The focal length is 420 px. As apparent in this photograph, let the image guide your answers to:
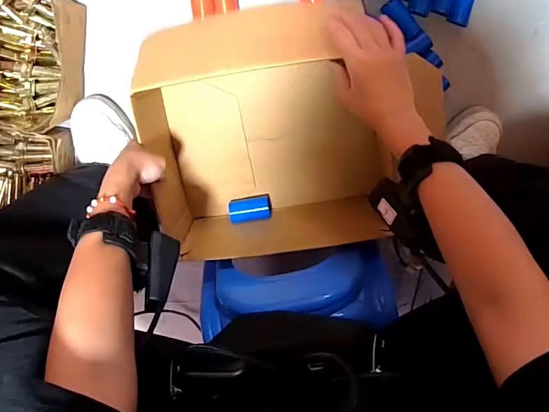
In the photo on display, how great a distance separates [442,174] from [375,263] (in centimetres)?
21.4

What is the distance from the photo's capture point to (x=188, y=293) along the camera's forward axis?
653 millimetres

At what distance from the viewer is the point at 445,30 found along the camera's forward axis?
482 mm

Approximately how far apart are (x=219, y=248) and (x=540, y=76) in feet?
1.733

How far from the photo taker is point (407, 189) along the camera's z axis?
33.8 centimetres

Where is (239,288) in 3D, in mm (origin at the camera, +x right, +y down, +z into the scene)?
(-43, 98, 495)

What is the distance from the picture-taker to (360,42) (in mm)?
374

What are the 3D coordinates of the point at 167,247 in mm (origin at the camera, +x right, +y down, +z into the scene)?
(-97, 39, 373)

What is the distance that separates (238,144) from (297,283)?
0.631 ft

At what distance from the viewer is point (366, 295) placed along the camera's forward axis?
18.90 inches

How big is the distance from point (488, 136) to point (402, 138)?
0.731 feet

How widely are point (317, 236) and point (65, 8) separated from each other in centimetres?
42.0

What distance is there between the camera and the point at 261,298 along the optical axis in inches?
19.02

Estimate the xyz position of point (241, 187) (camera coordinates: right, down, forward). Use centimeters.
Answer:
(-4.4, -2.5, 56.5)

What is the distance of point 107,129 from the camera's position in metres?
0.493

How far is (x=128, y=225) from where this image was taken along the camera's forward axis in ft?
1.072

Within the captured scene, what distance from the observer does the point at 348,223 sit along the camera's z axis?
0.519 meters
